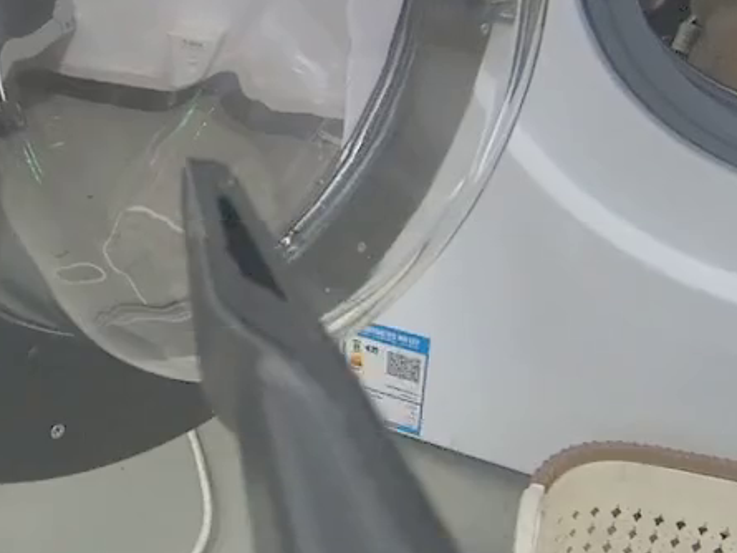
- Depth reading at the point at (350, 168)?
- 15.2 inches
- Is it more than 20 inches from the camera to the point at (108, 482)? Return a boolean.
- True
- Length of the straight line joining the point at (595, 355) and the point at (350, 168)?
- 13.4 inches
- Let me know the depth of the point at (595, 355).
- 26.3 inches
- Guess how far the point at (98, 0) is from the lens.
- 10.5 inches
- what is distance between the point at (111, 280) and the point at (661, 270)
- 16.7 inches
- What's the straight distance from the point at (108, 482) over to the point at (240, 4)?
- 21.3 inches
